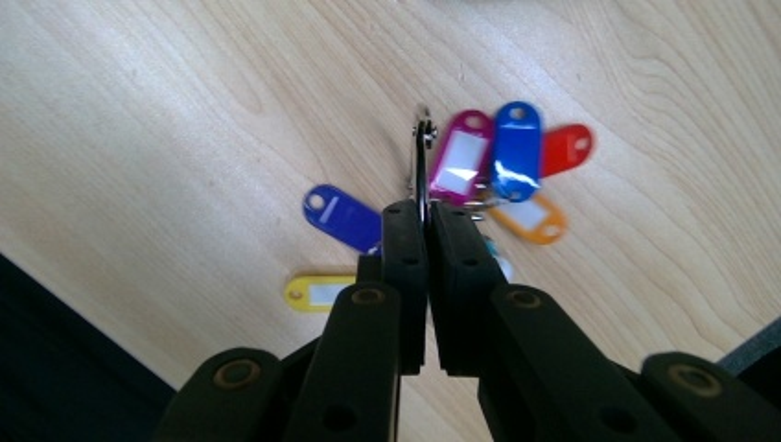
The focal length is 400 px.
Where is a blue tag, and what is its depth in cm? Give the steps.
Pixel: (518, 126)
Endpoints: (516, 102), (516, 201)
Span in pixels = 201 - 102 = 99 px
Actual span ≈ 4.7 cm
Depth = focal length × actual span / span in pixels = 400 × 4.7 / 99 = 19.0 cm
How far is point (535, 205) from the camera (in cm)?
20.2
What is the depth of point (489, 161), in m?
0.190
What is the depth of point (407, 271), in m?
0.079
